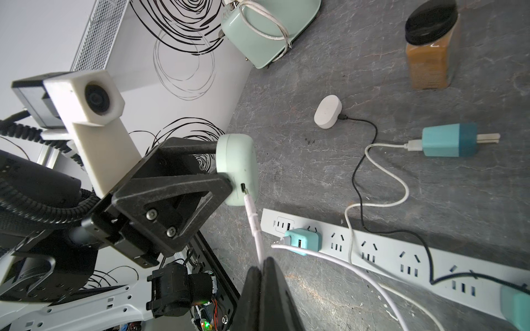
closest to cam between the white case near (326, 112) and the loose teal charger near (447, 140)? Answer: the loose teal charger
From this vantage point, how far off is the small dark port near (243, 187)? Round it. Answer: approx. 15 cm
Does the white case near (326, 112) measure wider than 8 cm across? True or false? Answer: false
